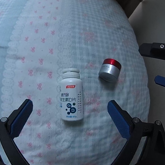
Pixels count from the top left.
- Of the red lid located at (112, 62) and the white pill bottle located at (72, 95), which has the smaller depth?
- the white pill bottle
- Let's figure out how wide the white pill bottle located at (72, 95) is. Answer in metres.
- 0.043 m
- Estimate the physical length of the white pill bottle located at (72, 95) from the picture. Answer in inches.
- 4.0 in
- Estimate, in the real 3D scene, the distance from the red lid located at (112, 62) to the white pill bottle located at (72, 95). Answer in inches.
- 4.7 in
